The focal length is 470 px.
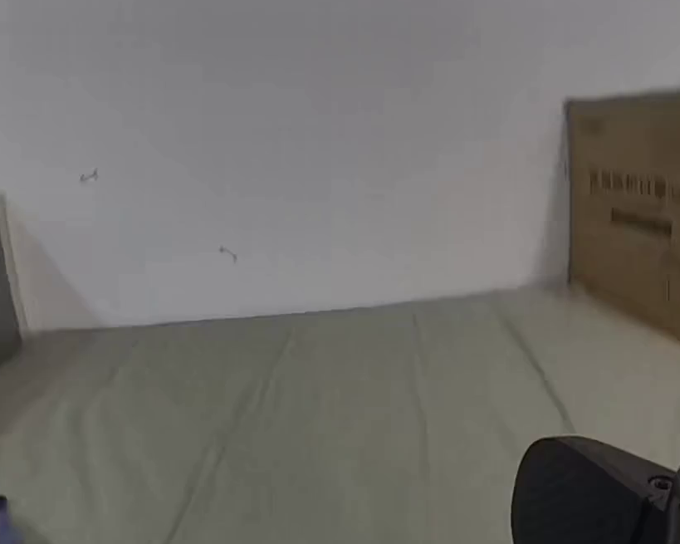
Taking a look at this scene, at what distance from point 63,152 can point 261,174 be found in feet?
1.641

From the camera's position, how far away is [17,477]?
0.523 meters

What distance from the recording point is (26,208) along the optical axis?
1.005 metres

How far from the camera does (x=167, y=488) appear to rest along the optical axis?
54.2 cm

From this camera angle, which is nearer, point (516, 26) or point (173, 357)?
point (173, 357)

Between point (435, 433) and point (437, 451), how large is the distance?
0.042 metres

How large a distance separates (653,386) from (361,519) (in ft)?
1.731

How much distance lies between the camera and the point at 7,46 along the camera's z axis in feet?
2.906

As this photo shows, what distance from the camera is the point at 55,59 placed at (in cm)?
92.1

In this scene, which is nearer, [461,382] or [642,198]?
[461,382]

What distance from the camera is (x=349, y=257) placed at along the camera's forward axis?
1.163 m

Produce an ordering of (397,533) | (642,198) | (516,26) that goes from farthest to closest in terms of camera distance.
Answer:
(516,26)
(642,198)
(397,533)

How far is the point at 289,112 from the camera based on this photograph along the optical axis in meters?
1.053

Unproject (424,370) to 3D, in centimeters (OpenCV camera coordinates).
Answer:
(15.3, 17.5, 82.9)

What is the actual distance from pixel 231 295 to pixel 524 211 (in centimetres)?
79.2

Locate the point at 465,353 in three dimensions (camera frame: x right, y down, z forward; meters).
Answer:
(0.241, 0.156, 0.887)

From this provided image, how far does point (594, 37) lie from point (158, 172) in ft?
4.016

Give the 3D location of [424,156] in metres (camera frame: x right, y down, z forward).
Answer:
(0.213, -0.277, 1.130)

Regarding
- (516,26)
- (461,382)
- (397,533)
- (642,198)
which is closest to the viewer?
(397,533)

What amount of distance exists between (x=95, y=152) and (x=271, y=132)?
0.432 metres

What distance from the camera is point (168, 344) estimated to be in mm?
989

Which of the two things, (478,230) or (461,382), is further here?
(478,230)

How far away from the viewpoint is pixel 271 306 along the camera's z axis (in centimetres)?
116.4
